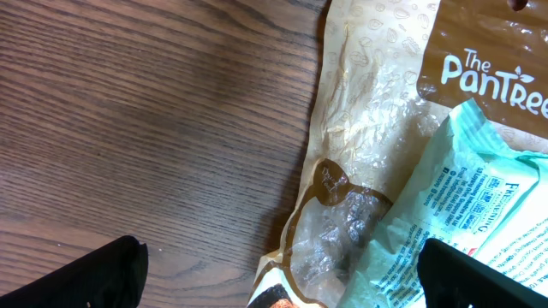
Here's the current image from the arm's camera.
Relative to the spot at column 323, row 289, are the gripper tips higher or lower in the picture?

higher

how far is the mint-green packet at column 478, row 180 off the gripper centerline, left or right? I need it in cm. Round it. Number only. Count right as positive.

7

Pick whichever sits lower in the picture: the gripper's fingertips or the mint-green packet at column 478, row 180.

the gripper's fingertips

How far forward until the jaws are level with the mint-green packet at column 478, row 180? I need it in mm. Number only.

7

